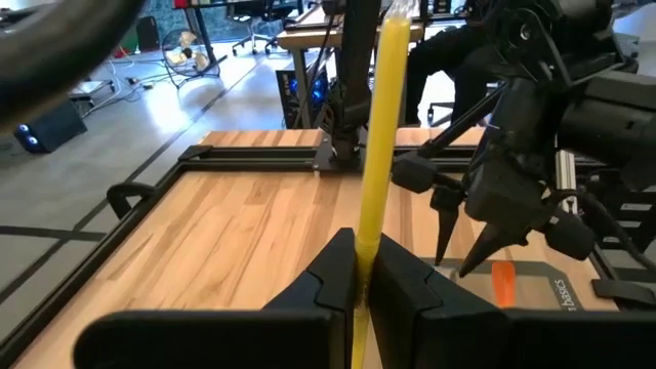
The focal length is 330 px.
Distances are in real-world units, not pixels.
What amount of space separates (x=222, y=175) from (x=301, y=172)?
0.575ft

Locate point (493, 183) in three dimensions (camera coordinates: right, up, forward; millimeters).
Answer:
(133, 3, 269)

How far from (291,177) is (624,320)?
0.666 metres

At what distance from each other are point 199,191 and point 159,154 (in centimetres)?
239.8

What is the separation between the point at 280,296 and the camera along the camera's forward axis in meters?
0.063

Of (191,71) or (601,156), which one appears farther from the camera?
(191,71)

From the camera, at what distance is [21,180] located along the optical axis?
104.27 inches

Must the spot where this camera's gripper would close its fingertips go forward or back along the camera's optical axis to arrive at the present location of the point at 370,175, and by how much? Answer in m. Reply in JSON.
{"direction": "back", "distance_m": 0.031}

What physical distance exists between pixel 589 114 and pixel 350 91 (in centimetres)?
37.4

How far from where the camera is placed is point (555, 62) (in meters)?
0.253

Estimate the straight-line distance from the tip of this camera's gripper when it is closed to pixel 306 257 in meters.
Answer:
0.412

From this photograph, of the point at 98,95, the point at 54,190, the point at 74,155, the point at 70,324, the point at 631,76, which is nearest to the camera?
the point at 631,76

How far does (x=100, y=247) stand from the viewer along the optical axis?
1.820ft

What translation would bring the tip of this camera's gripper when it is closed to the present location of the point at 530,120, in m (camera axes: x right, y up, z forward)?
(0.153, 0.074, 0.159)

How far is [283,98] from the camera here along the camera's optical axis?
104.12 inches

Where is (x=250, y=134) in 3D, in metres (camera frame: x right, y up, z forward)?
(-0.205, 0.136, 0.856)

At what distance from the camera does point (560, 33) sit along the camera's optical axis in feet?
0.839

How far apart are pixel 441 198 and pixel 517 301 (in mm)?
194

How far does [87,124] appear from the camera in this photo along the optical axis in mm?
3469

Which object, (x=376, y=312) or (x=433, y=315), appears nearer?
(x=433, y=315)

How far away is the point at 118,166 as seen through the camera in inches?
104.80

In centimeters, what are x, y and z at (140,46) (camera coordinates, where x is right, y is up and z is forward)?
(-279.5, 208.2, 485.2)

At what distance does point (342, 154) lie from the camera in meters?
0.665

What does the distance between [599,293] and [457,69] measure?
6.289 feet

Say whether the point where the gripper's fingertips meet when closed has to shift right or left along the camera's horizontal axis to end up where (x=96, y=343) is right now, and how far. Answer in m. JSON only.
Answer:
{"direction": "left", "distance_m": 0.036}

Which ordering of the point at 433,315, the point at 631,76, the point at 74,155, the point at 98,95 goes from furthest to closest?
1. the point at 98,95
2. the point at 74,155
3. the point at 631,76
4. the point at 433,315

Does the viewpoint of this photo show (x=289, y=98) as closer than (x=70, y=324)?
No
